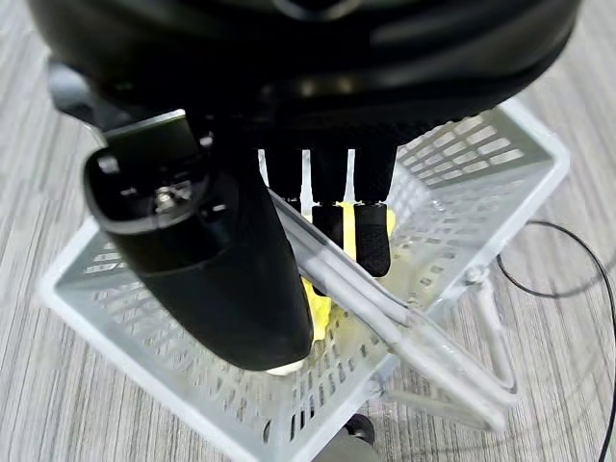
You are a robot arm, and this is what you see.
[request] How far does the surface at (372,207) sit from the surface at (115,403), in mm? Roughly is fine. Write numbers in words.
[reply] seven hundred eighteen millimetres
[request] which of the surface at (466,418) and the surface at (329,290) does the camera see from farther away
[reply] the surface at (466,418)
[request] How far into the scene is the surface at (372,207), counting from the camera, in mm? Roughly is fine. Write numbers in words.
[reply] one hundred twenty-six millimetres
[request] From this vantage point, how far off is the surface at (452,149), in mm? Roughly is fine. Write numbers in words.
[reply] three hundred forty-three millimetres
